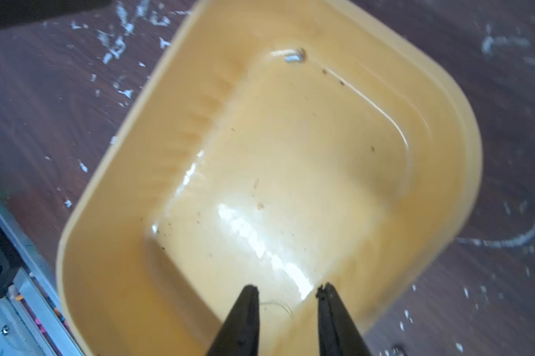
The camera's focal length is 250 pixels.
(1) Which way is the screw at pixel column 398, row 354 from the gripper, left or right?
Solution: right
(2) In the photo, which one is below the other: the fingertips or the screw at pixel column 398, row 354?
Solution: the screw at pixel column 398, row 354
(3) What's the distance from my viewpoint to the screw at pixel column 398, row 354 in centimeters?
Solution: 16.8
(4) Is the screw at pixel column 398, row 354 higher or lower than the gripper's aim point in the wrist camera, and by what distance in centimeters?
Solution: 9.5 down
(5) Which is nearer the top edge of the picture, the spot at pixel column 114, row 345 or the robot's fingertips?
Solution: the robot's fingertips
